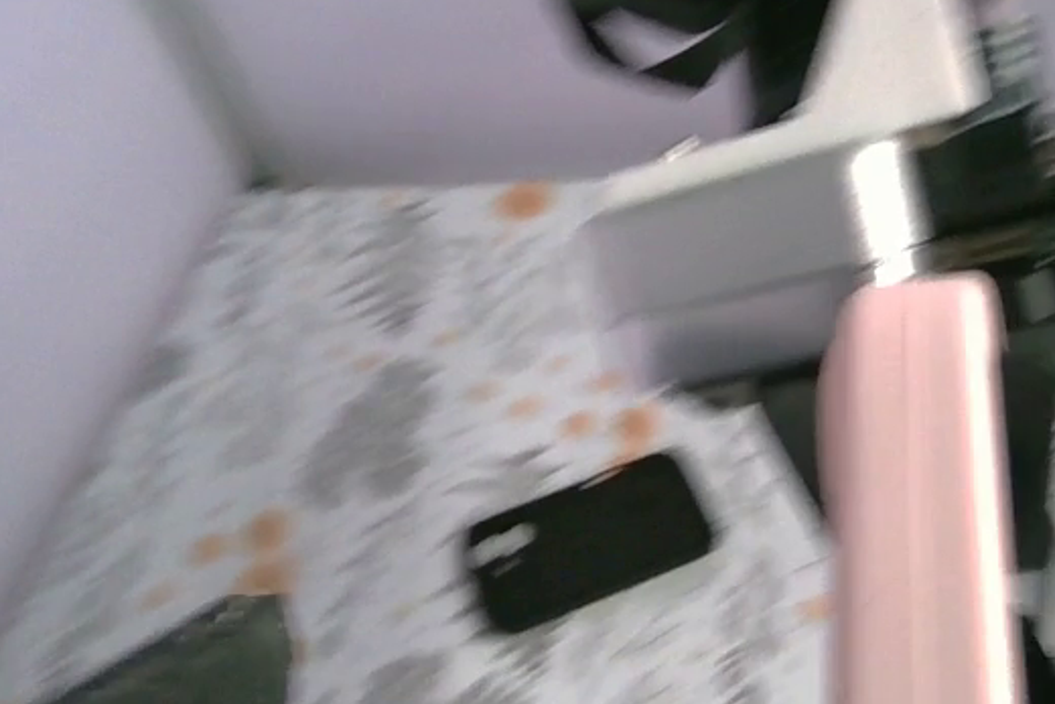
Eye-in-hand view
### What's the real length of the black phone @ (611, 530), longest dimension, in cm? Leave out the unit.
14.4

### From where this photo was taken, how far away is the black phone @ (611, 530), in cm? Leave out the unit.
54.2

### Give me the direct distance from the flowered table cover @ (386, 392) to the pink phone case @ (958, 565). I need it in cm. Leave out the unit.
61.4

